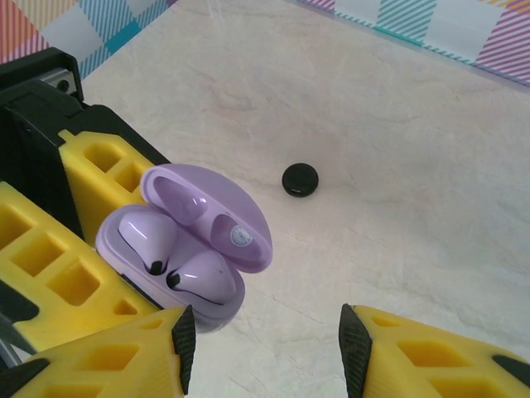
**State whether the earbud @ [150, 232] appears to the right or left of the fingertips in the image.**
left

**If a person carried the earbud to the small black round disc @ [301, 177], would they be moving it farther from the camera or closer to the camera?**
farther

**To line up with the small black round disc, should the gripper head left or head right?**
right

